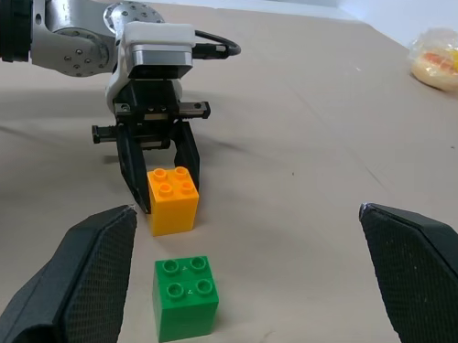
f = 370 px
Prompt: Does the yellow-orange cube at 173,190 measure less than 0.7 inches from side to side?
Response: No

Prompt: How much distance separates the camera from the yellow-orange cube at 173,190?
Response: 9.7 inches

